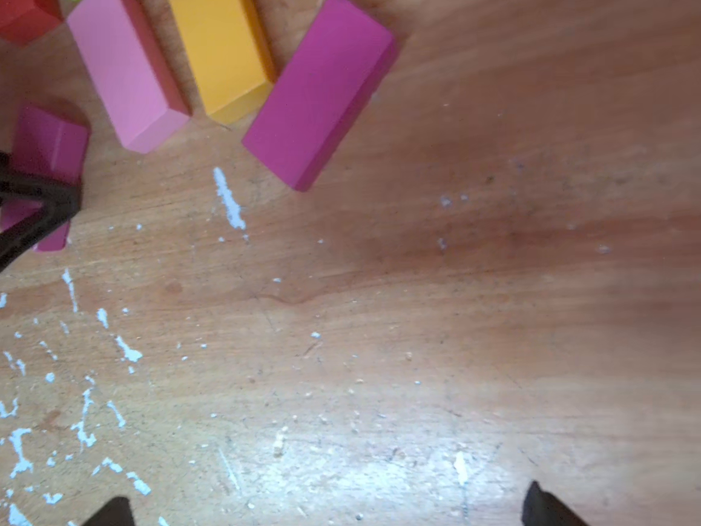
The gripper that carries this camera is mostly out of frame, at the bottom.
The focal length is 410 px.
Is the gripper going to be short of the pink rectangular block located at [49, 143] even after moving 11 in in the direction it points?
Nope.
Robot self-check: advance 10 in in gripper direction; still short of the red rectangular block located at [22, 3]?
Nope.
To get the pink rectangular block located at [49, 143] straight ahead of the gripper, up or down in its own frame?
Up.
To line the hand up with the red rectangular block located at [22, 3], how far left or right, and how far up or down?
Left: 5.7 in, then up: 4.4 in.
